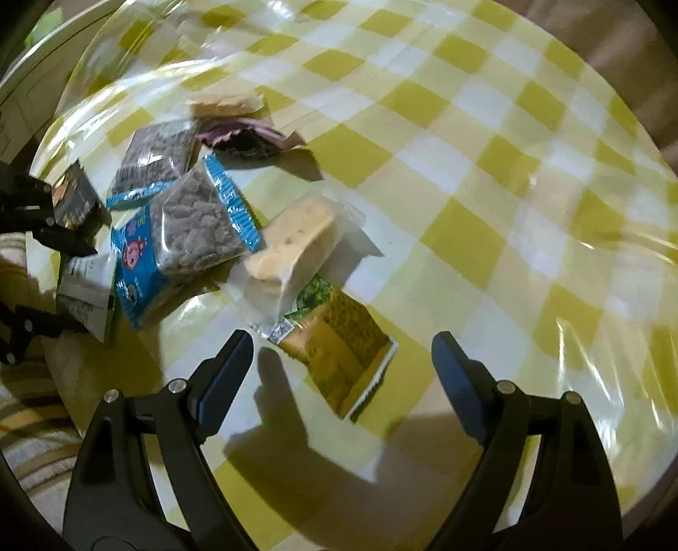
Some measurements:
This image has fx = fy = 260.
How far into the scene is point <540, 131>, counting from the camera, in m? 0.191
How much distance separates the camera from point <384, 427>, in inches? 4.5
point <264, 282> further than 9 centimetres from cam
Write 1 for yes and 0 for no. 1
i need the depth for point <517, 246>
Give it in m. 0.172
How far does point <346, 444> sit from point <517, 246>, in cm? 18.3
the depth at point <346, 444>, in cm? 10.8
